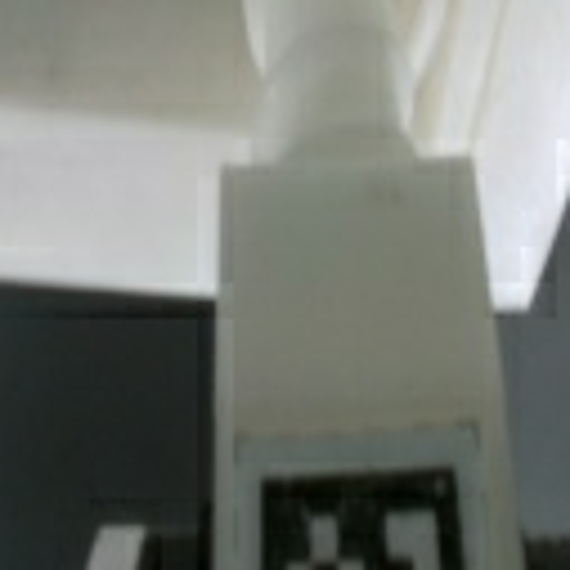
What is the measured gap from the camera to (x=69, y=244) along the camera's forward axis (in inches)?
5.43

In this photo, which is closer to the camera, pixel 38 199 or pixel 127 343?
pixel 38 199

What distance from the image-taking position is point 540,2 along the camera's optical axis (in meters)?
0.11

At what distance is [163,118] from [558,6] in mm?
68

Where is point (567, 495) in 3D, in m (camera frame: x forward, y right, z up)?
(0.239, 0.095, -0.040)

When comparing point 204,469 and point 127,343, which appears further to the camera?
point 204,469

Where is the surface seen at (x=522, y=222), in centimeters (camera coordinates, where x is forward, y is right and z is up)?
(13.6, 4.6, 0.7)

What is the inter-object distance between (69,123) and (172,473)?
118 millimetres

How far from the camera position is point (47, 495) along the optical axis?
0.24m

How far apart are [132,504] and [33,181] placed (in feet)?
0.40

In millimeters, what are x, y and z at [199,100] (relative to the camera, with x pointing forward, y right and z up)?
(128, -15, 19)

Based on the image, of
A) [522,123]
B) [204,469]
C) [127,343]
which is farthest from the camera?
[204,469]

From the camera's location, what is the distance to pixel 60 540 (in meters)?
0.25

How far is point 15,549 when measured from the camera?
252 mm

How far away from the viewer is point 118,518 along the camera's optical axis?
24.3 cm

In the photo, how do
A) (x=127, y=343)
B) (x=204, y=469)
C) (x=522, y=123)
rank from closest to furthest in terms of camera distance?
(x=522, y=123) → (x=127, y=343) → (x=204, y=469)

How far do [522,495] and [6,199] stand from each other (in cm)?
17.5

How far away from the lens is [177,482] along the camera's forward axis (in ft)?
0.77

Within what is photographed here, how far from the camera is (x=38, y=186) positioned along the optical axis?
131 mm

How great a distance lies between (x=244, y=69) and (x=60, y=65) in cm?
3.3

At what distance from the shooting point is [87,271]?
14.1cm

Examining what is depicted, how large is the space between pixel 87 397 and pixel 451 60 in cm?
13.3

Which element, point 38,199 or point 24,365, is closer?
point 38,199
